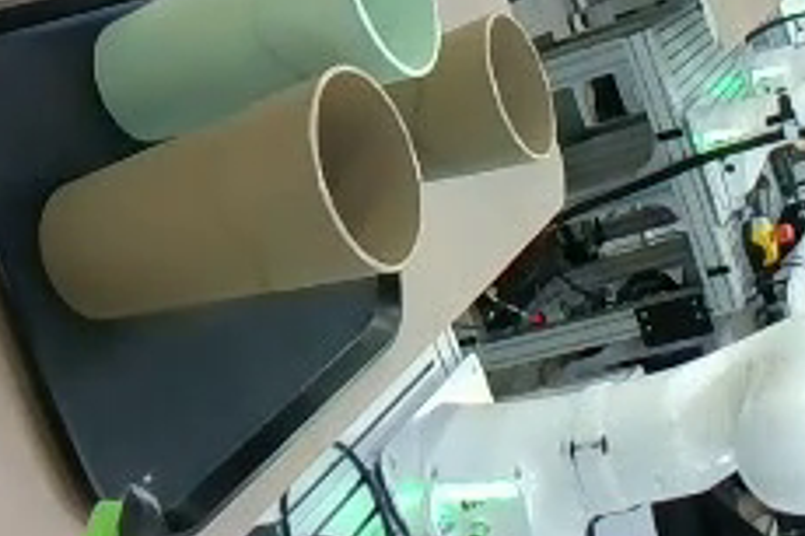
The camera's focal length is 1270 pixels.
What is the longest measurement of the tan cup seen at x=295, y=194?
roughly 17.5 cm
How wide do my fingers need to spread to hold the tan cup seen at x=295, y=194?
roughly 7.1 cm
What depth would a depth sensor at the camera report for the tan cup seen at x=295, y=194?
roughly 48.6 cm
